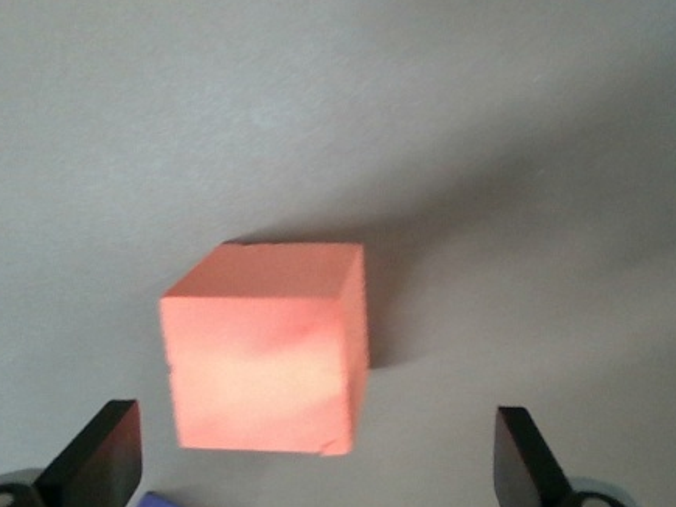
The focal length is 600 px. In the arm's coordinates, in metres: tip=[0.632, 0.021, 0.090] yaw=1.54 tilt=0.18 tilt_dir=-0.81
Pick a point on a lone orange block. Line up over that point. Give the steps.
Lone orange block: at (266, 347)
Where the gripper would land: (339, 370)
Error right in the picture ≈ -0.025 m
Error up in the picture ≈ 0.008 m
Picture right, in the arm's axes = (cos(yaw), sin(yaw)) = (cos(1.54), sin(1.54)) = (0.031, 1.000)
Picture up, in the arm's axes = (-sin(yaw), cos(yaw)) = (-1.000, 0.031)
Move = error right × picture right + error up × picture up = -0.025 × (0.031, 1.000) + 0.008 × (-1.000, 0.031) = (-0.009, -0.025) m
Target = tip + move = (0.632, 0.021) + (-0.009, -0.025) = (0.623, -0.004) m
Distance to move = √((-0.009)² + (-0.025)²) = 0.027 m
Lined up already (within 0.02 m)? 0.027 ≥ 0.02, so no
